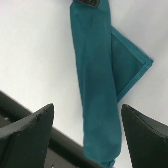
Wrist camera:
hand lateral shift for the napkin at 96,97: right by 1.3 cm
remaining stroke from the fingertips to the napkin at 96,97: 4.7 cm
